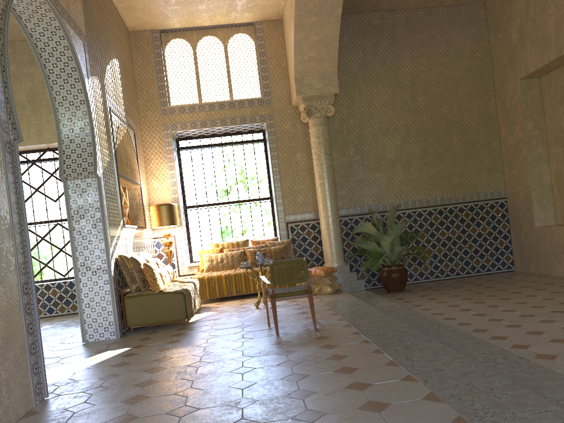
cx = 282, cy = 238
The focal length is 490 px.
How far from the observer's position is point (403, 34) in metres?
14.8

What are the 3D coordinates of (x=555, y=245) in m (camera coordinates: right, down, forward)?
(7.31, 0.18, 13.03)

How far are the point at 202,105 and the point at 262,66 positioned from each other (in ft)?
7.06

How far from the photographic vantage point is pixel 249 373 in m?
5.94

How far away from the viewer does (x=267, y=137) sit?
14798 millimetres

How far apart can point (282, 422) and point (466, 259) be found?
479 inches

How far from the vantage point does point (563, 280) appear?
12.4m

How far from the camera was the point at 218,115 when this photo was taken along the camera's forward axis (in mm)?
14417

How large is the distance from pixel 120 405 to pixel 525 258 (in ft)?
42.4

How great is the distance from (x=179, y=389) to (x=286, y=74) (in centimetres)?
1122

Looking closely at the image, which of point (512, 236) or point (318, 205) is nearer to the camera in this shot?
point (318, 205)

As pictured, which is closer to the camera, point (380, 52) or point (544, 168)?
point (544, 168)

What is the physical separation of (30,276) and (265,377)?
3.06 meters

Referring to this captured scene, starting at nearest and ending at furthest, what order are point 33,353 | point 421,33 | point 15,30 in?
point 33,353 < point 15,30 < point 421,33

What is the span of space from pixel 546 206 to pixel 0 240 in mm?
13626

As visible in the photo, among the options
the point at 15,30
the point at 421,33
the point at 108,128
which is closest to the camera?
the point at 108,128

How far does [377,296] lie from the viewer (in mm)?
12166

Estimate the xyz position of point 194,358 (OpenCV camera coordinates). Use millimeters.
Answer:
(-1265, 1729, 7021)

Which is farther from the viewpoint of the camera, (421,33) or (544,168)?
(421,33)

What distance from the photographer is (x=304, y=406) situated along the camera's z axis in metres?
4.64

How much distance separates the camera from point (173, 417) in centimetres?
472

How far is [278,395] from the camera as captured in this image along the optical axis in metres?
5.03

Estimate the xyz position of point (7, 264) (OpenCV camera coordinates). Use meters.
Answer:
(-3.01, 0.28, 5.36)
